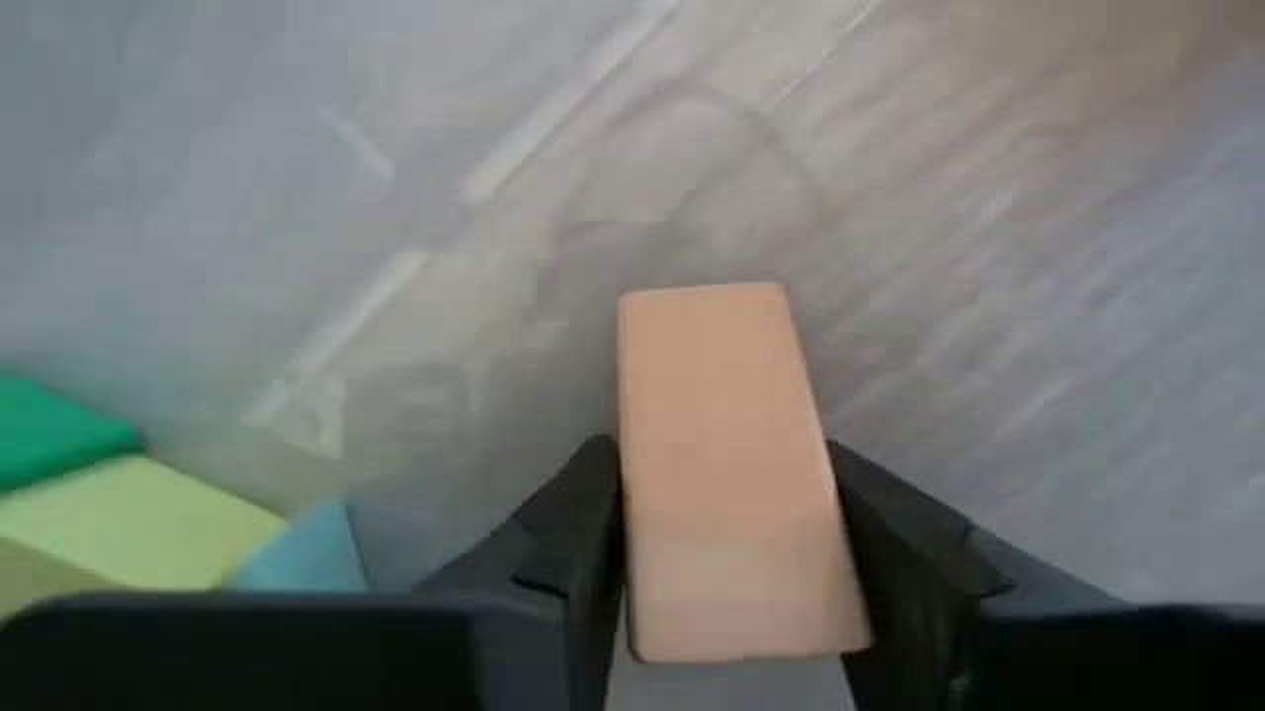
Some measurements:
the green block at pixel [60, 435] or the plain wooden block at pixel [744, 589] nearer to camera The plain wooden block
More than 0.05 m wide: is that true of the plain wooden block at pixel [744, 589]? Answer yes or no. No
